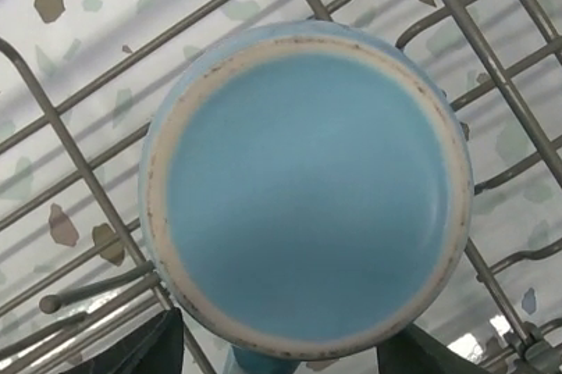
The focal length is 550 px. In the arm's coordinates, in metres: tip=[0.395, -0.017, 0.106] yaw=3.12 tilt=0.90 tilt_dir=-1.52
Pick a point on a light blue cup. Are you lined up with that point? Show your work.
Light blue cup: at (308, 187)
Where the gripper would land if lowered straight down: (278, 324)
Offset right in the image: about 0.010 m
Offset up in the image: about 0.029 m
Image right, in the arm's axes = (cos(yaw), sin(yaw)) = (cos(3.12), sin(3.12)) = (-1.000, 0.022)
Image up, in the arm's axes = (-sin(yaw), cos(yaw)) = (-0.022, -1.000)
Move = offset right * image right + offset up * image up = 0.010 * (-1.000, 0.022) + 0.029 * (-0.022, -1.000) = (-0.011, -0.029) m
Goal = tip + move = (0.395, -0.017) + (-0.011, -0.029) = (0.384, -0.046) m
Length of the move = sqrt((-0.011)^2 + (-0.029)^2) = 0.031 m
Lined up (within 0.02 m)? 0.031 >= 0.02, so no
